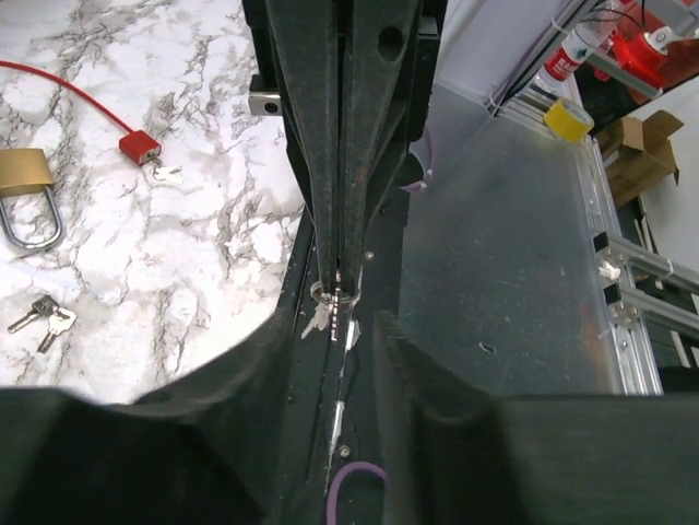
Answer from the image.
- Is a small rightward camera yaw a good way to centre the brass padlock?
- No
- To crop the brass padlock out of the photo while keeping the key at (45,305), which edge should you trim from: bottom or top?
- Top
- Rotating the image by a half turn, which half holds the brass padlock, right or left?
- Right
